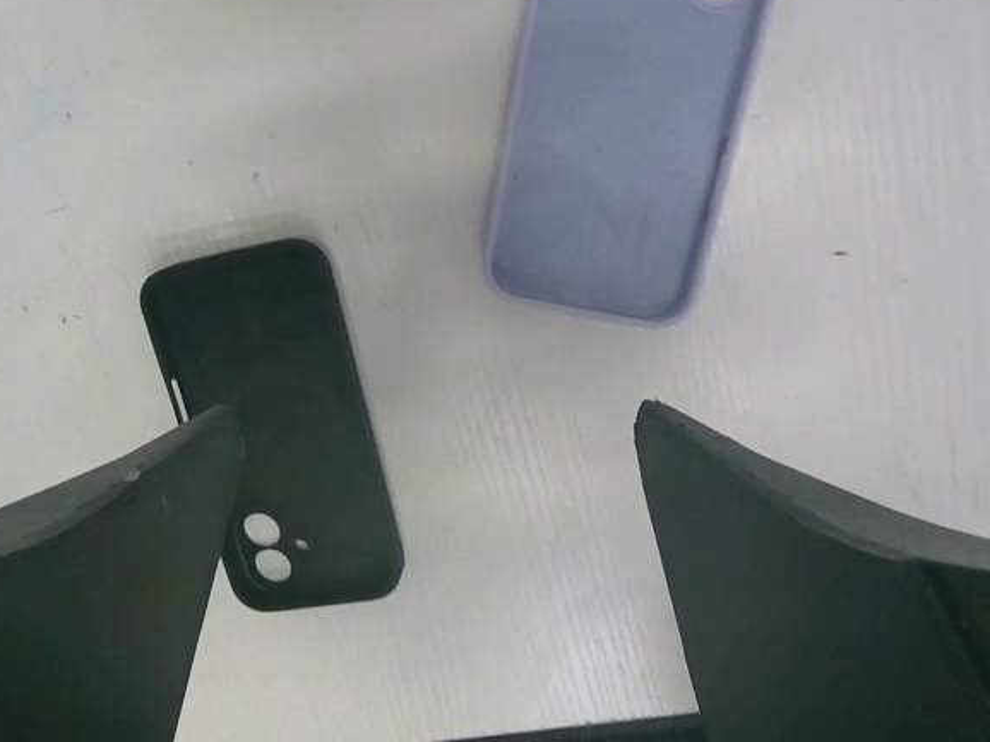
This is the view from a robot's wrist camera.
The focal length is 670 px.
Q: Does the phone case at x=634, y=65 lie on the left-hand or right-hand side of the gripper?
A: For the phone case at x=634, y=65, it's right.
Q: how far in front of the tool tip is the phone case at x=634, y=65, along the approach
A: I'd say 5.2 in.
